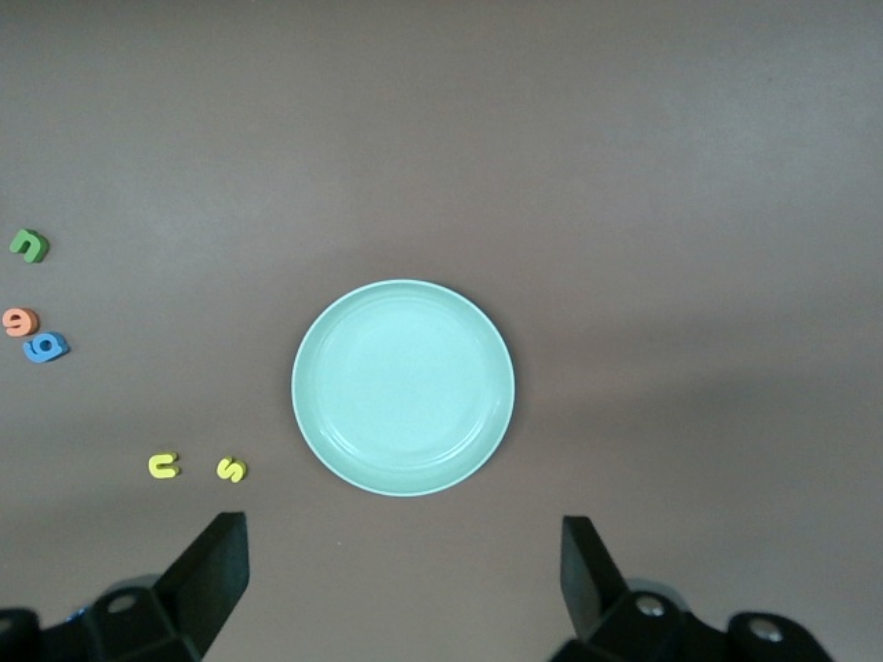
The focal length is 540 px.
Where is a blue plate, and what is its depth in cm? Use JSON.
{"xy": [403, 379], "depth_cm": 49.6}
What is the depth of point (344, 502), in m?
0.519
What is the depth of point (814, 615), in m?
0.534
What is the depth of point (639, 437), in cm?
50.8
